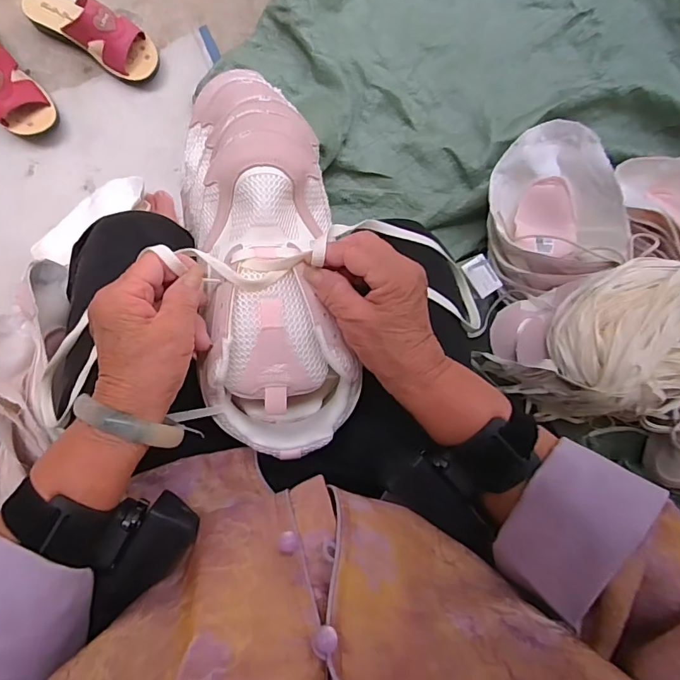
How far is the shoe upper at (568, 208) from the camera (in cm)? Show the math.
Edge pixels: (555, 119), (555, 288)
True size ~ 25.4 cm
Apparent size = 288 - 119 = 169 px
Focal length ~ 450 px
Distance = focal length * true size / apparent size = 450 * 25.4 / 169 = 67.6 cm
